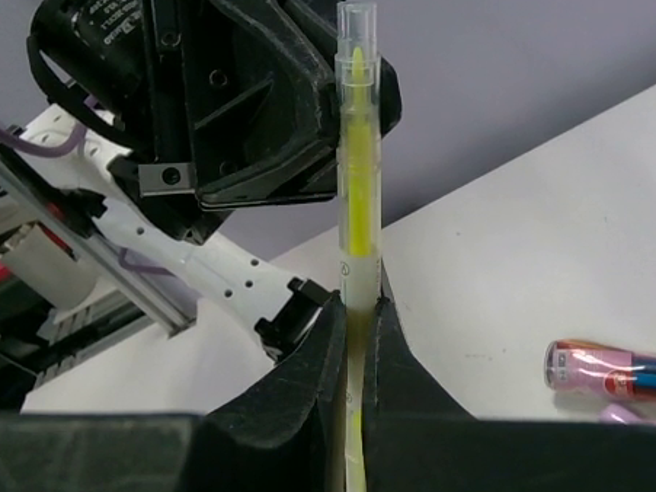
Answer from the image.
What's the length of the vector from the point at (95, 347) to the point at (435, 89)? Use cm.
66.7 centimeters.
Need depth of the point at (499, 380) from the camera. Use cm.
51.2 centimeters.
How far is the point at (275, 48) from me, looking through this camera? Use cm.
14.3 centimeters.
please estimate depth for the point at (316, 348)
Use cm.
11.0 centimeters.
